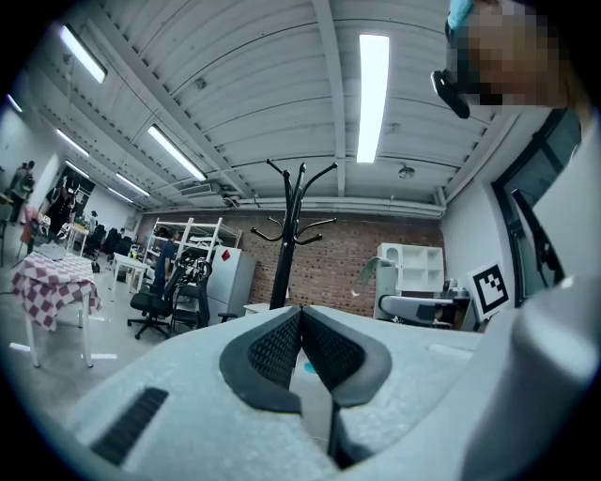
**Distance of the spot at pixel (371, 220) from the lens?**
about 2.40 m

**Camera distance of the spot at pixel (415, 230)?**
about 2.12 m

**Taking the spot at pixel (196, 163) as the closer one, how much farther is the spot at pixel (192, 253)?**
about 0.52 m

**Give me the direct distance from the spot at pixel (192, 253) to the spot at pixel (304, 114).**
about 3.32 m

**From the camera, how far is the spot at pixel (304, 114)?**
about 1.28 m

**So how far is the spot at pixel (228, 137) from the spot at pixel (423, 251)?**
about 3.34 m

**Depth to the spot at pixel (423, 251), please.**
about 1.76 m

